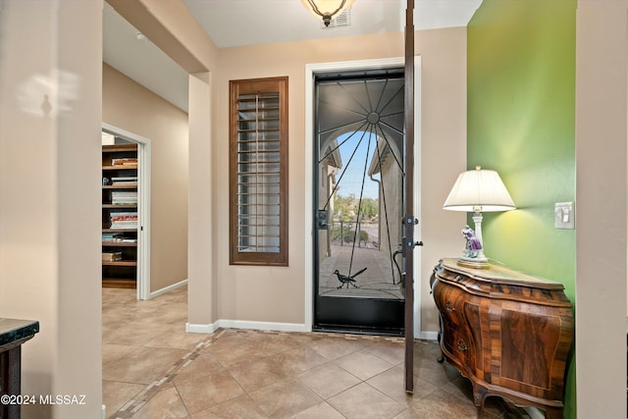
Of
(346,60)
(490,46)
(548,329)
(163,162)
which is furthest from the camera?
(163,162)

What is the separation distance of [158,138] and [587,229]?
4.74 meters

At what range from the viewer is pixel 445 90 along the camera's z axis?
2.55 m

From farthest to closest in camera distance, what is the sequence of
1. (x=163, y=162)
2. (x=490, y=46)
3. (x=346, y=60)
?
(x=163, y=162)
(x=346, y=60)
(x=490, y=46)

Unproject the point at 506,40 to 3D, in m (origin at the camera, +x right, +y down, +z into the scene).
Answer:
(1.33, -1.17, 1.89)

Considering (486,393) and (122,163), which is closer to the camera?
(486,393)

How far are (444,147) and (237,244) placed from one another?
2.23 meters

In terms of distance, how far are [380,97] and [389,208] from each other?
111 centimetres

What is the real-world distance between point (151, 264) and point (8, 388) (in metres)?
3.38

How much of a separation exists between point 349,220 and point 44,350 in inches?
89.4

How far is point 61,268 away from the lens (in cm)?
125

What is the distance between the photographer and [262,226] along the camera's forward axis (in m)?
2.81

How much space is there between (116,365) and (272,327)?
1.27 m

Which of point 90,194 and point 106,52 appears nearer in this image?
point 90,194

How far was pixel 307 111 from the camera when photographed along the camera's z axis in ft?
8.83

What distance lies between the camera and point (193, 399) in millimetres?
1708

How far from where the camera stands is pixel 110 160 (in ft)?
14.9

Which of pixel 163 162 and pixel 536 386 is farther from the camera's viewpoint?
pixel 163 162

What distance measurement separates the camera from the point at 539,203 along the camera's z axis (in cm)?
156

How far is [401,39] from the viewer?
258 centimetres

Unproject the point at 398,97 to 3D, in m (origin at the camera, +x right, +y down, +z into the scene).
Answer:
(0.84, -1.10, 2.70)

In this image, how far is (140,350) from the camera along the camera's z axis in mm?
2346

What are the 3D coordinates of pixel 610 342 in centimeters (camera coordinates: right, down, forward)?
(58, 26, 53)
